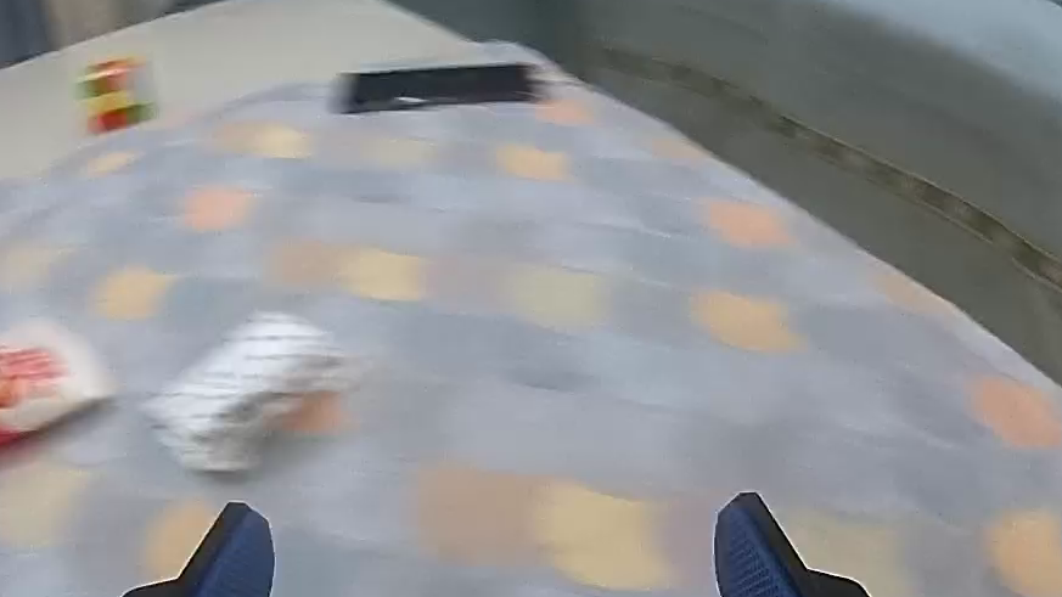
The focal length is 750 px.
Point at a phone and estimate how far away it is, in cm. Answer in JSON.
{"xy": [445, 84], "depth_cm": 60.0}
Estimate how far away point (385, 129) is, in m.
0.54
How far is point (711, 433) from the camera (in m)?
0.30
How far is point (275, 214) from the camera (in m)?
0.45
